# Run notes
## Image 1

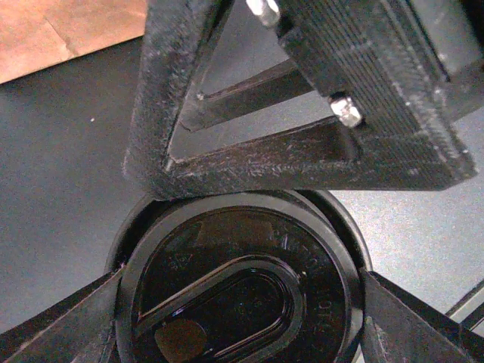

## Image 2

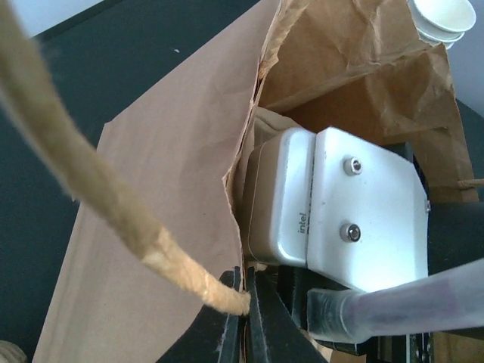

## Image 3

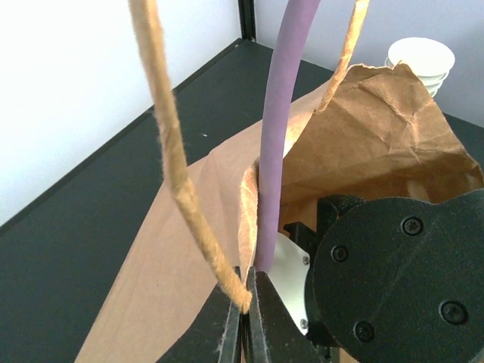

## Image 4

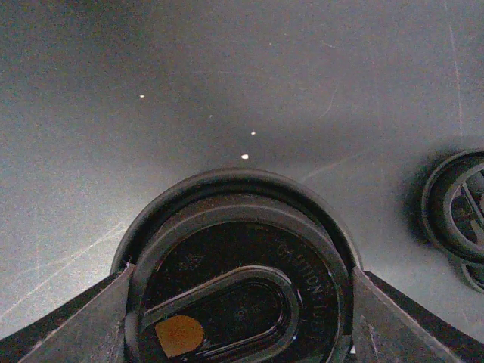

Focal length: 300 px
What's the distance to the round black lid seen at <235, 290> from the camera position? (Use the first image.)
89 mm or so.
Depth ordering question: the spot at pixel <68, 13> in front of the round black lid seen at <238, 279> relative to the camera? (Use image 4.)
No.
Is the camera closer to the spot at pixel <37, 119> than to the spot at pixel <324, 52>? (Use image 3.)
Yes.
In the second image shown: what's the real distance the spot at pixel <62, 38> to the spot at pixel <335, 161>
Straight line: 539 mm.
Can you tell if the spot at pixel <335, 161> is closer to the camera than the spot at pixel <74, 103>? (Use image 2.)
Yes.
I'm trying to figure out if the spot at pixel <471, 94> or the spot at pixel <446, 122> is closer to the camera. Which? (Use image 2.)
The spot at pixel <446, 122>, it seems.
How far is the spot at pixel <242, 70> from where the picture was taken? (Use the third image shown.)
Roughly 701 mm.
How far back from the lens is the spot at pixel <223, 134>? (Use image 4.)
Maybe 207 mm.
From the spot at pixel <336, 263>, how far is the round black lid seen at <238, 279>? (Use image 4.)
32 mm or so.
